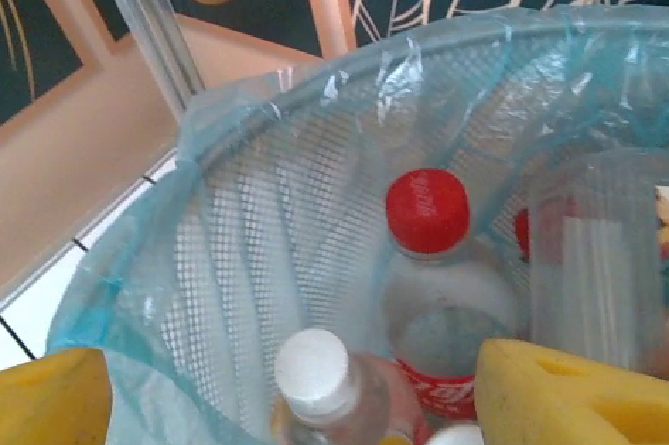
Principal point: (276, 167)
Tell me the x, y, z offset in centimetres from the gripper's fingertips to the bottle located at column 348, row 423, along camera axes x right, y down, z forward.

(2.5, 6.3, 11.8)

